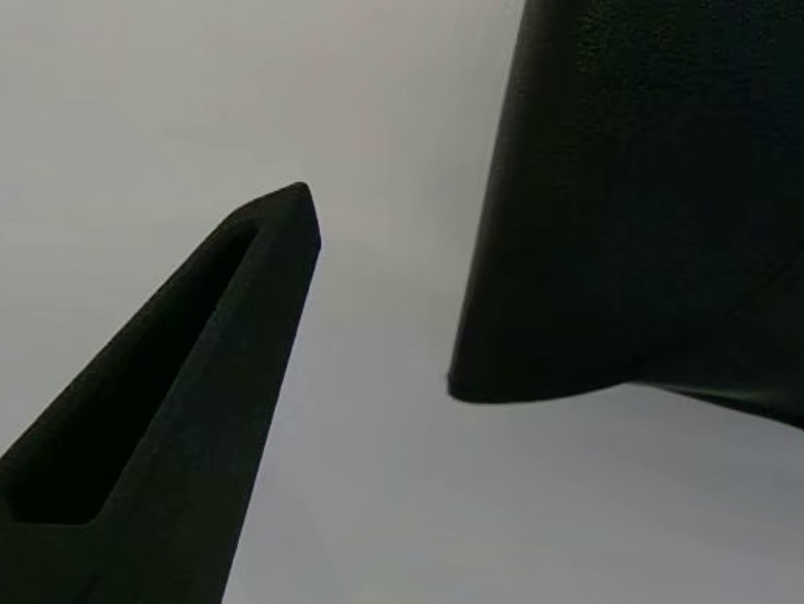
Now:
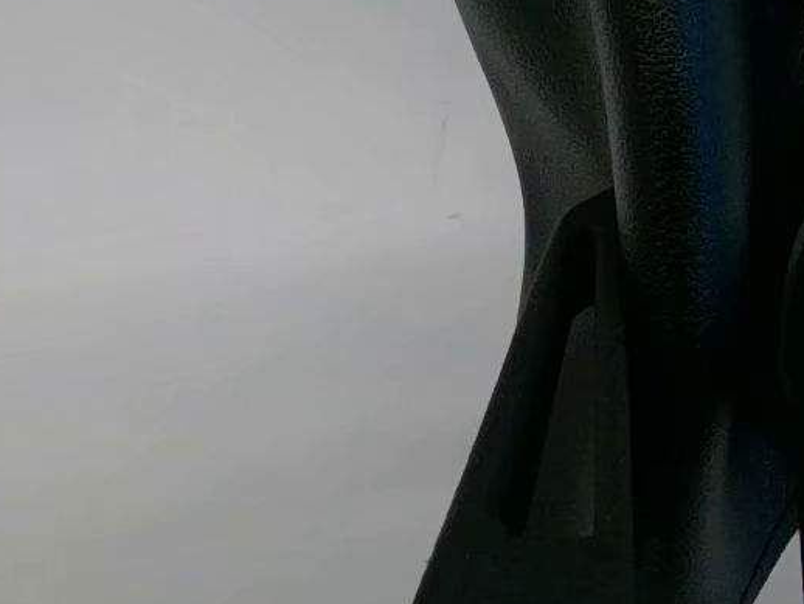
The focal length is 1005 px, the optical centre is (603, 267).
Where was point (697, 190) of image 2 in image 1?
moved
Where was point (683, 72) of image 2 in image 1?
moved
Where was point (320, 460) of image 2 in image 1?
out of view
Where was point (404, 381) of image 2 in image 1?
out of view
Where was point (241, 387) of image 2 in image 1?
out of view
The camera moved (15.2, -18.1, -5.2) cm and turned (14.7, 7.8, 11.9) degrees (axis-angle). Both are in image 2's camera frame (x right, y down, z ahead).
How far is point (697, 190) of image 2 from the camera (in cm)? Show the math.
Same point in image 1: it moved, so can't triangulate
Estimated depth ≈ 11.7 cm
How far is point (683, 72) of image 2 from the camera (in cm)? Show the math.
Same point in image 1: it moved, so can't triangulate
Estimated depth ≈ 11.1 cm
